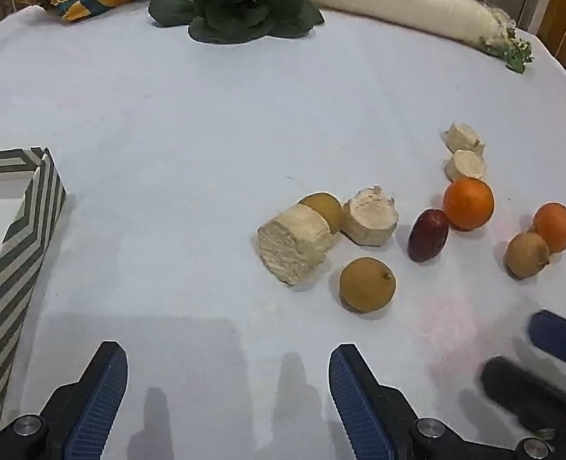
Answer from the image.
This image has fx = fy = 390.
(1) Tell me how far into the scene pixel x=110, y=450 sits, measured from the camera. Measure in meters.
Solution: Roughly 0.122m from the viewpoint.
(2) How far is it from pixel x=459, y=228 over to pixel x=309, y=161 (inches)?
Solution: Somewhere around 4.0in.
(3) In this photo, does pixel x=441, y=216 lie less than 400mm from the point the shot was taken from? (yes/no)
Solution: Yes.
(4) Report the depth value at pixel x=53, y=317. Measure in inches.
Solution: About 6.0in.
